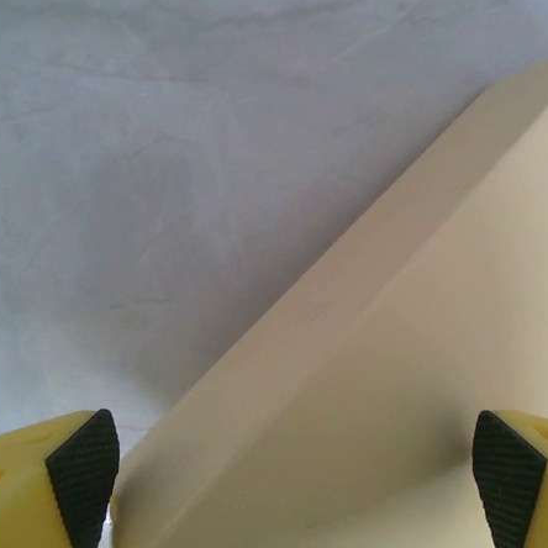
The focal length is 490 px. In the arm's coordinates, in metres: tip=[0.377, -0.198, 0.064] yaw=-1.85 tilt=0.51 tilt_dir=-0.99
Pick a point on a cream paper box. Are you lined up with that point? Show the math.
Cream paper box: pixel (495, 303)
Going straight down, the gripper lands at: (294, 436)
Error right in the picture ≈ 0.044 m
Error up in the picture ≈ 0.023 m
Picture right, in the arm's axes = (cos(yaw), sin(yaw)) = (cos(-1.85), sin(-1.85)) = (-0.276, -0.961)
Picture up, in the arm's axes = (-sin(yaw), cos(yaw)) = (0.961, -0.276)
Move = error right × picture right + error up × picture up = 0.044 × (-0.276, -0.961) + 0.023 × (0.961, -0.276) = (0.010, -0.049) m
New position = tip + move = (0.377, -0.198) + (0.010, -0.049) = (0.387, -0.247) m
Distance to move = √(0.010² + (-0.049)²) = 0.050 m
Lined up (within 0.02 m)? 0.050 ≥ 0.02, so no
